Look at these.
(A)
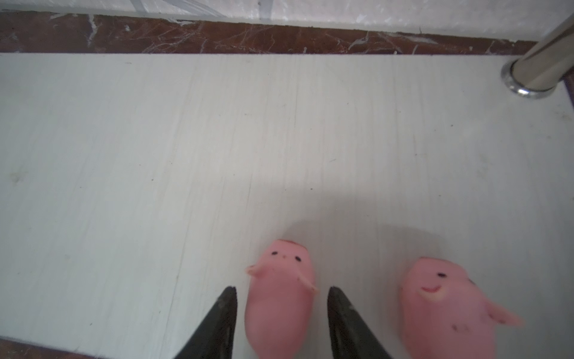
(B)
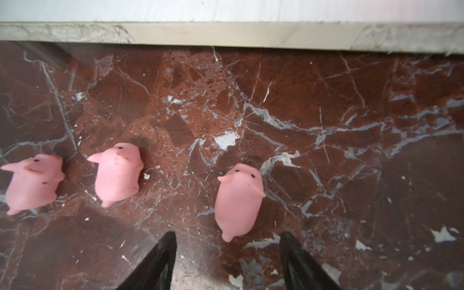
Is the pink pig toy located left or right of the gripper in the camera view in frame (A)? right
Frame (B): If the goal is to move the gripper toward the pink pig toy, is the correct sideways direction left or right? left
